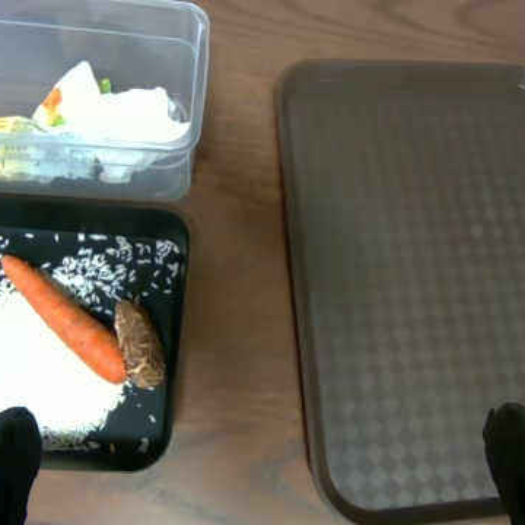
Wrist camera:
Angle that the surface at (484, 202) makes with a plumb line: 90 deg
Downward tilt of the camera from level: 70 deg
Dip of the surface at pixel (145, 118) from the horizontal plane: 8 deg
